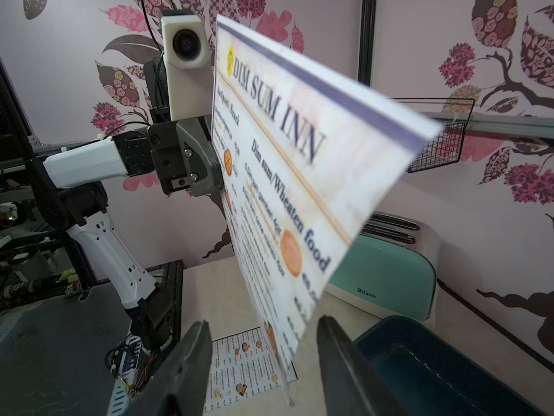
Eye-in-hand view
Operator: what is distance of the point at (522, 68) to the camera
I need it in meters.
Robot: 0.466m
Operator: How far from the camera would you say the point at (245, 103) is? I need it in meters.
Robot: 0.109m
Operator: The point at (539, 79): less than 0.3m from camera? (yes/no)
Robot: no
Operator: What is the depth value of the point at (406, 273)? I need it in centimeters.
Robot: 52.3cm
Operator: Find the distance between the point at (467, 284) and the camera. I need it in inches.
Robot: 26.0in
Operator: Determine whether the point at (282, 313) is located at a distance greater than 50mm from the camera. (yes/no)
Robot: yes
